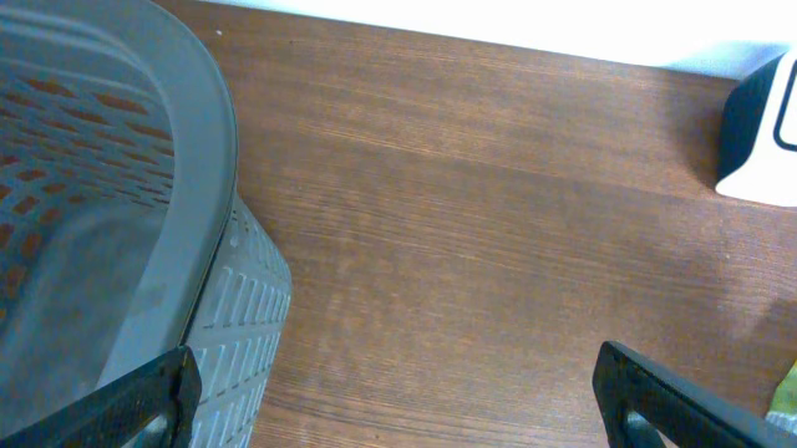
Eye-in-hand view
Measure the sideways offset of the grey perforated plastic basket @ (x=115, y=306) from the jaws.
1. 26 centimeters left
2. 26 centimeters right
1. 26 centimeters left
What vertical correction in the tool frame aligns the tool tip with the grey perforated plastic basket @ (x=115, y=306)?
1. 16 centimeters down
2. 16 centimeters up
1. 16 centimeters down
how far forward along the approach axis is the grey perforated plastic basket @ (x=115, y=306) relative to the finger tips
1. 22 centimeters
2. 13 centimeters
1. 22 centimeters
